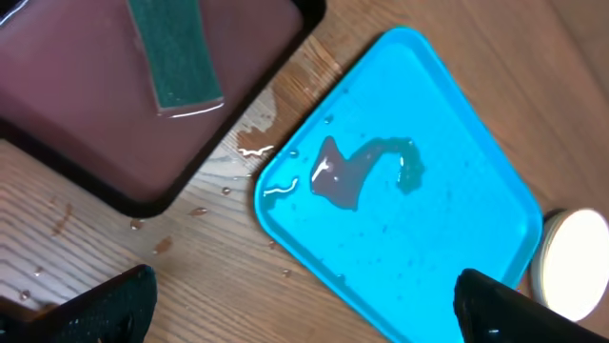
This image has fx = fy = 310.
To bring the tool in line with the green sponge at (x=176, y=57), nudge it left.
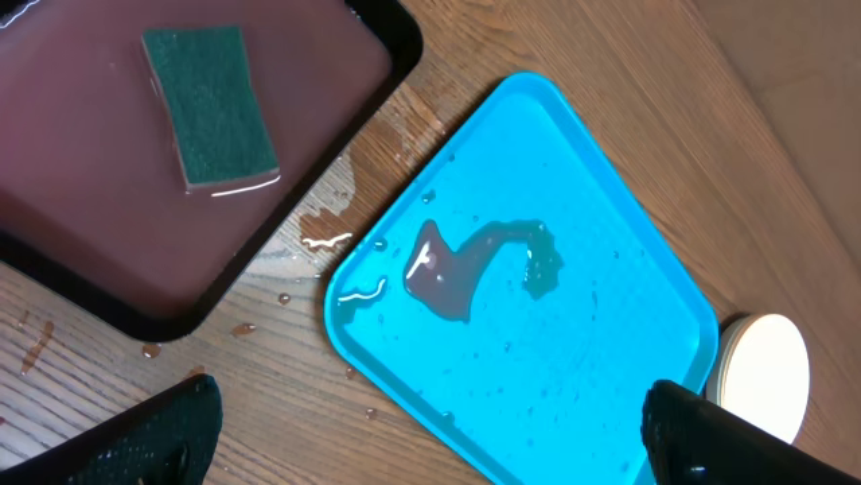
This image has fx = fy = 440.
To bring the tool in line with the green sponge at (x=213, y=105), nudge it left.
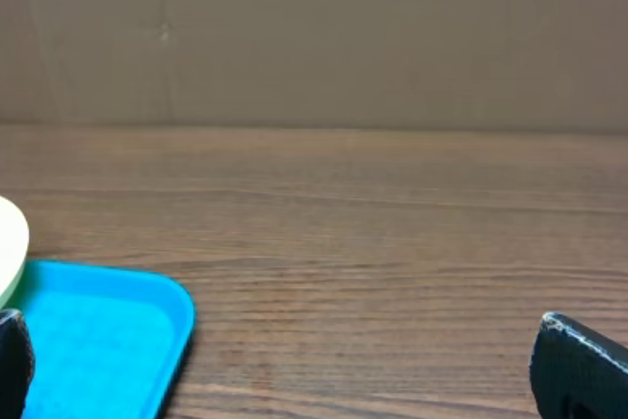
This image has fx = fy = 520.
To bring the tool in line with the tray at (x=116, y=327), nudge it left.
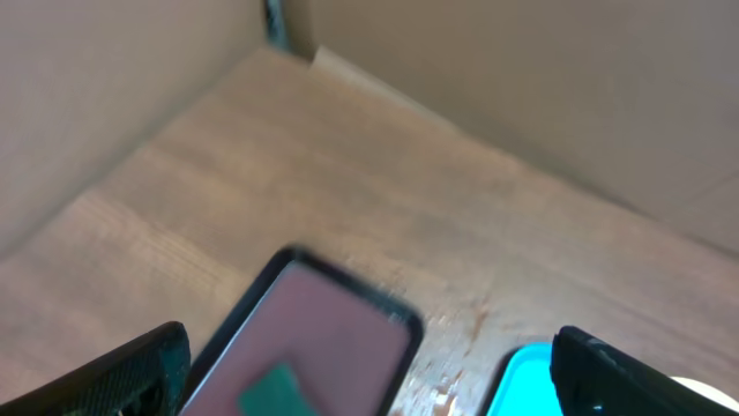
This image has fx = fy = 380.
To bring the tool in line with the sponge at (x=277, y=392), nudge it left.
